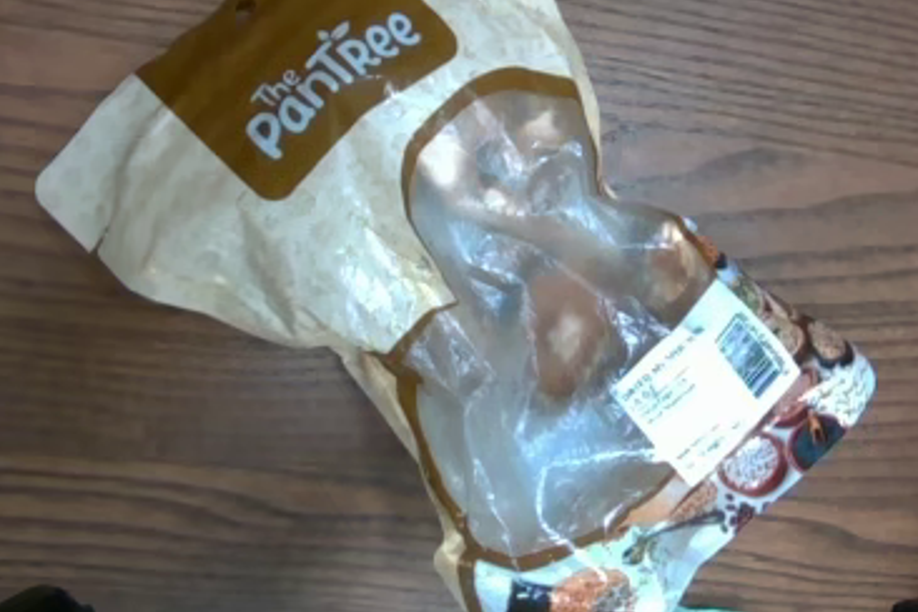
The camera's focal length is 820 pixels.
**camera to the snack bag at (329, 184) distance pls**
about 19.9 cm

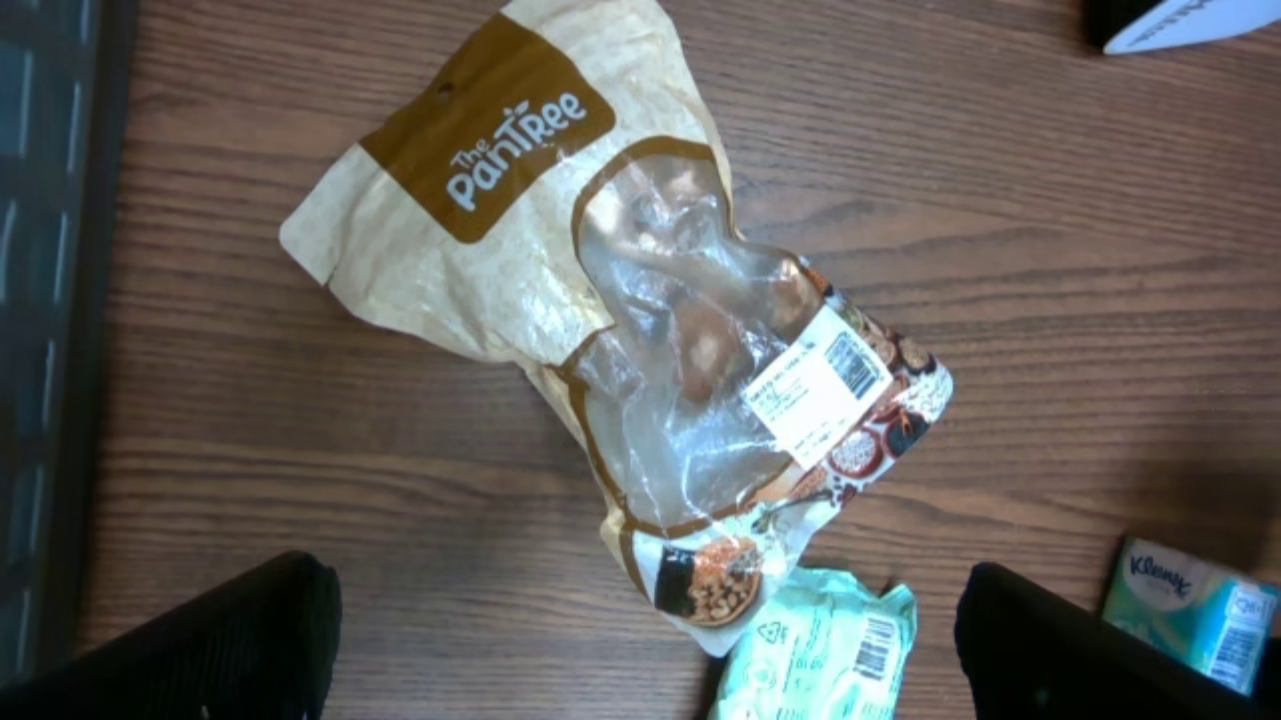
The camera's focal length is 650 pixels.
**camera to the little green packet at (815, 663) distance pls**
about 25.7 cm

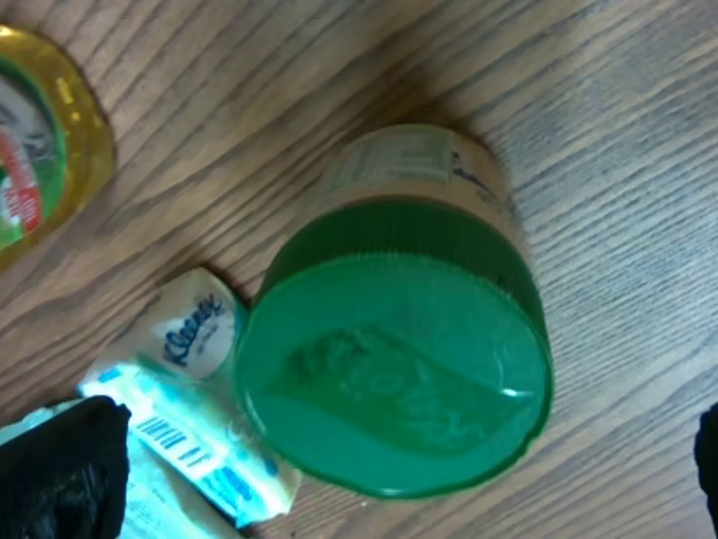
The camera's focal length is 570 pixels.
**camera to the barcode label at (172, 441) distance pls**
about 17.4 cm

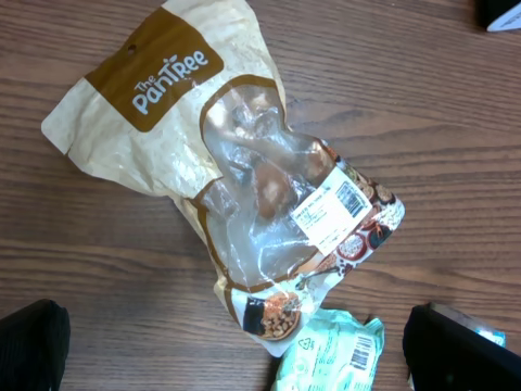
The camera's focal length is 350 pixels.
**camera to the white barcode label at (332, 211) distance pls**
about 23.2 cm

